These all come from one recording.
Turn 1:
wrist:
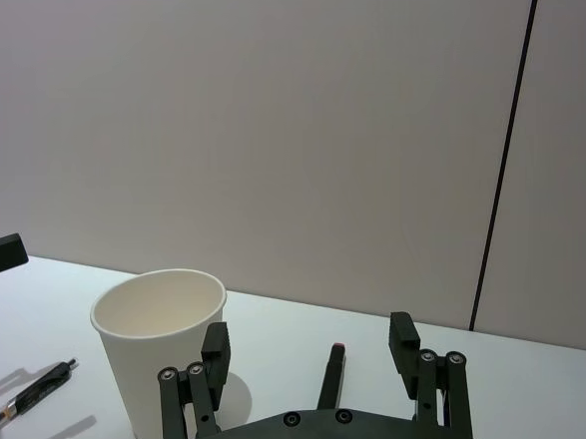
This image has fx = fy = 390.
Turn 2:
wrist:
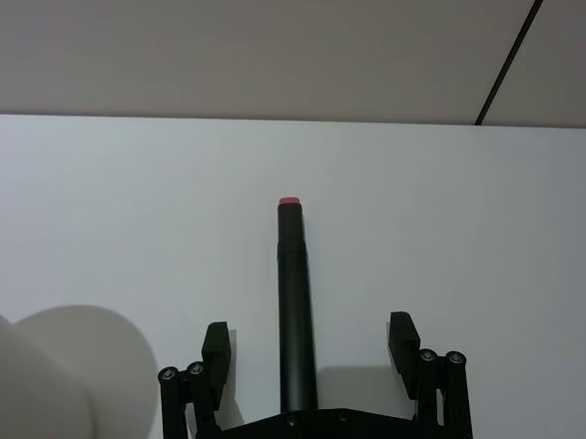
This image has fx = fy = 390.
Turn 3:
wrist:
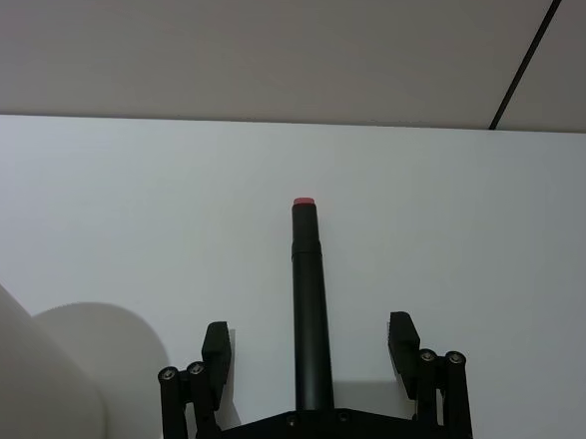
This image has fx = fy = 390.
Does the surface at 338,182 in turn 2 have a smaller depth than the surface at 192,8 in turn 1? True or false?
true
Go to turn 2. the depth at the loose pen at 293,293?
18.3cm
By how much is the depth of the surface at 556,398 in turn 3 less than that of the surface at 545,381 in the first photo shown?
18.3cm
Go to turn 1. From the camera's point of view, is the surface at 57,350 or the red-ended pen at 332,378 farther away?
the surface at 57,350
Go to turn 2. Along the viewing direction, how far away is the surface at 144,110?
27.1cm
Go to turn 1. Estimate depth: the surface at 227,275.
49.7cm
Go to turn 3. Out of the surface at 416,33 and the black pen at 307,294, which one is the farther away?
the surface at 416,33
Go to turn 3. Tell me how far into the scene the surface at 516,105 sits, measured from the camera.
25.6cm
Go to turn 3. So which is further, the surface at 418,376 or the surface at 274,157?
the surface at 274,157
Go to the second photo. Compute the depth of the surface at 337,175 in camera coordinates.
24.8cm
